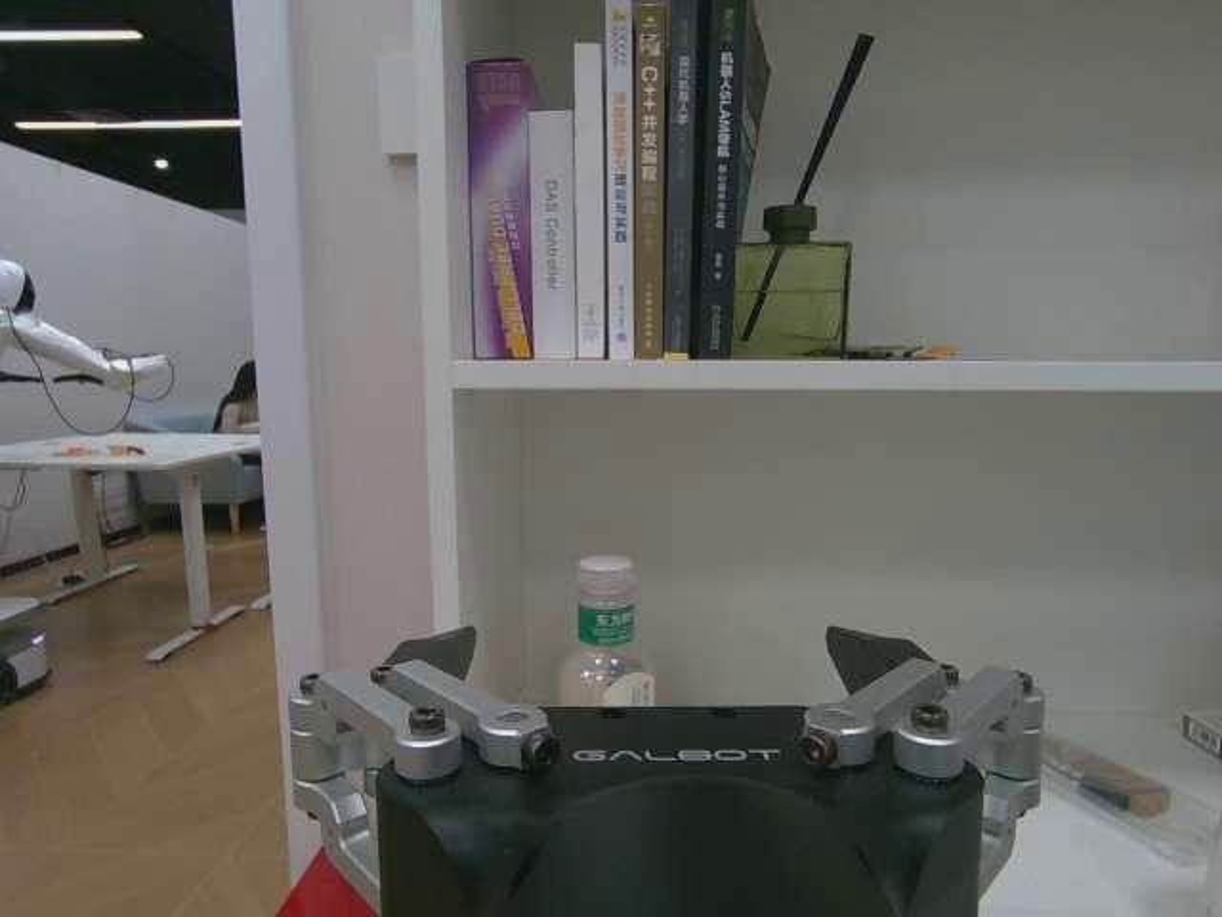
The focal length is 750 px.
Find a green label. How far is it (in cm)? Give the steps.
Pixel: (600, 625)
Edge pixels: (579, 625), (632, 625)
Span in pixels = 632 - 579 = 53 px
Actual span ≈ 3.8 cm
Depth = focal length · actual span / span in pixels = 750 · 3.8 / 53 = 53.8 cm
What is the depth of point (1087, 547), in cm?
72.1
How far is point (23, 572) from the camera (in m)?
3.81
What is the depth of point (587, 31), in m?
0.67
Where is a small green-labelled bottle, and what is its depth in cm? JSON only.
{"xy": [804, 314], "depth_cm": 58.1}
